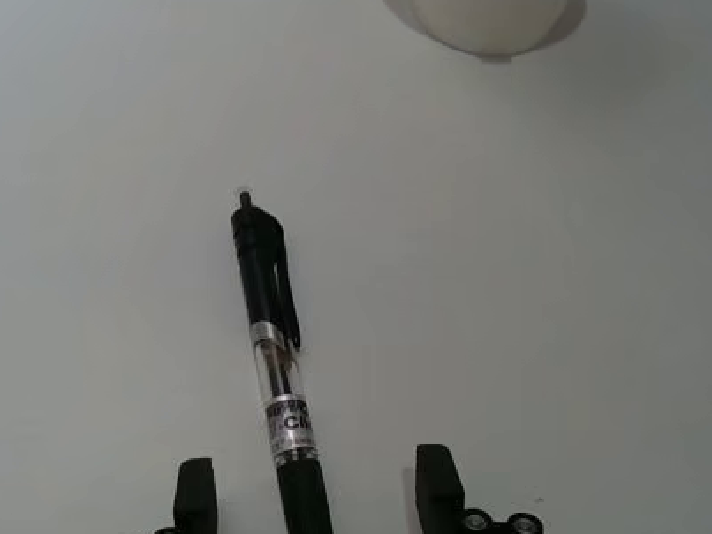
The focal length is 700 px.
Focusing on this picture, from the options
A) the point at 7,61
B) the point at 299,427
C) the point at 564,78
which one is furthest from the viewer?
the point at 564,78

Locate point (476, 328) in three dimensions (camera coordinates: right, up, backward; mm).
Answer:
(36, -18, -216)

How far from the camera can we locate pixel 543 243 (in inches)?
9.41

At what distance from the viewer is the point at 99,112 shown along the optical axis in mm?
243

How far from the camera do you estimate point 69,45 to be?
261 millimetres

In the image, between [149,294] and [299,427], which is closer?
[299,427]

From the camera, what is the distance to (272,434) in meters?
0.180

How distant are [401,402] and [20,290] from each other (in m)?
0.117

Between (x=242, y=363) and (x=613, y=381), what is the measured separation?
0.358 ft

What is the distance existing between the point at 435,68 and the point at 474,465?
0.521 ft

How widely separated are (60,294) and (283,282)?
0.067 meters

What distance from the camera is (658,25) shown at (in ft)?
1.038

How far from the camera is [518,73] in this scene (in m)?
0.285

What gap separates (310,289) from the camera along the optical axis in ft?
0.707

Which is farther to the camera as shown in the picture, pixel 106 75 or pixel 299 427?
pixel 106 75

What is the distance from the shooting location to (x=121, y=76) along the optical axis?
0.255 meters

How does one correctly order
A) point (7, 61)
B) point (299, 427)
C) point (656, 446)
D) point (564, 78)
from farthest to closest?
point (564, 78)
point (7, 61)
point (656, 446)
point (299, 427)

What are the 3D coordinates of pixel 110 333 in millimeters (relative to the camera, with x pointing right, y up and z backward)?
(-72, -19, -198)

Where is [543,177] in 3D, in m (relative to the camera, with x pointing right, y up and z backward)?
(0.066, 0.032, -0.256)

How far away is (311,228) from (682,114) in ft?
0.528

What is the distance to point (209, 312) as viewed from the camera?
207mm

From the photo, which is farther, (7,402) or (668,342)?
(668,342)

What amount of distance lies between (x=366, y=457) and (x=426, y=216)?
0.282ft
